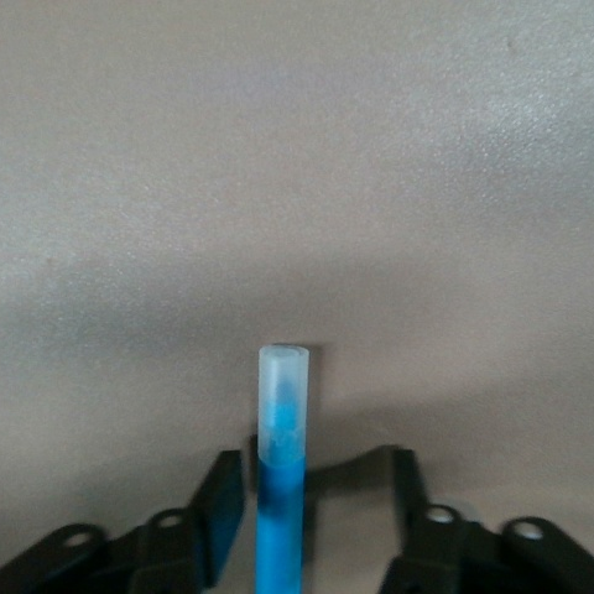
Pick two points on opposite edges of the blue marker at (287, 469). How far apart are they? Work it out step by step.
Actual span ≈ 1.5 cm
Opposite edges: (258, 469), (305, 470)
Span in the image = sqrt((305 - 258)^2 + (470 - 469)^2) = 47 px
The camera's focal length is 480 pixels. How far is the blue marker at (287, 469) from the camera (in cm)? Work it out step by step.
Depth = focal length * actual span / span in the image = 480 * 1.5 / 47 = 15.3 cm
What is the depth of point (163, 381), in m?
0.16
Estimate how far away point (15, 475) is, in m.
0.17
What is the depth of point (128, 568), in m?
0.10
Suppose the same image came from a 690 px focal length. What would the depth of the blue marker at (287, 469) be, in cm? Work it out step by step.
Depth = focal length * actual span / span in the image = 690 * 1.5 / 47 = 22.0 cm
